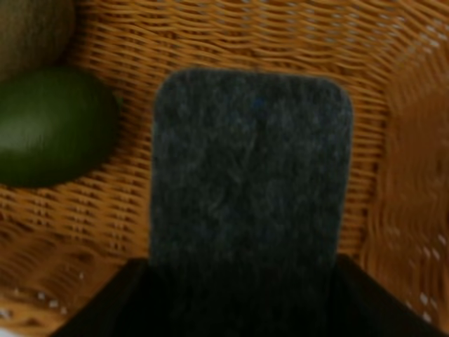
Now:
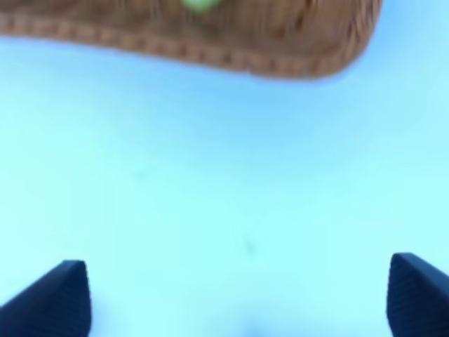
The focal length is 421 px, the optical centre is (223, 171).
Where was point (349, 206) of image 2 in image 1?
out of view
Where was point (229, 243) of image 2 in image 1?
out of view
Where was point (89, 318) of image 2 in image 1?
on the gripper
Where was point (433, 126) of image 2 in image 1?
out of view
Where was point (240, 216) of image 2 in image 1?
out of view
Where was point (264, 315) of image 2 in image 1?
out of view
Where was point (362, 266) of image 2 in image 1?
out of view
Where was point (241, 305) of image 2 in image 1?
out of view
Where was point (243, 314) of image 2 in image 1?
out of view
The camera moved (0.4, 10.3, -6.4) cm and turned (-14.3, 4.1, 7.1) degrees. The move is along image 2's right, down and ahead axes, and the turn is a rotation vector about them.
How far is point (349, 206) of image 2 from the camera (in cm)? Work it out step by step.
Same point in image 1: out of view, so can't triangulate
Depth by eye ≈ 32.7 cm
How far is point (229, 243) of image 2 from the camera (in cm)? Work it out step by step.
Same point in image 1: out of view, so can't triangulate
Depth by eye ≈ 33.4 cm
